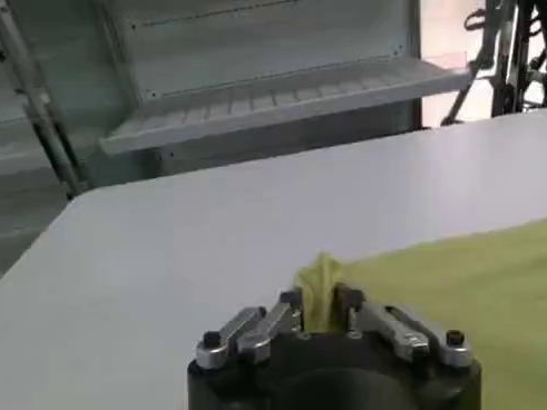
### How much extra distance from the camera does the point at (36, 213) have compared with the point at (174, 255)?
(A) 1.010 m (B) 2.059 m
A

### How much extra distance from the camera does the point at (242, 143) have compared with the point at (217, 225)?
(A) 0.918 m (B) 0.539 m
A

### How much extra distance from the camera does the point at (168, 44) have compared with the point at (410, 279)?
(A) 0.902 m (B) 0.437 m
A

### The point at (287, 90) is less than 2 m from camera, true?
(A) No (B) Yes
B

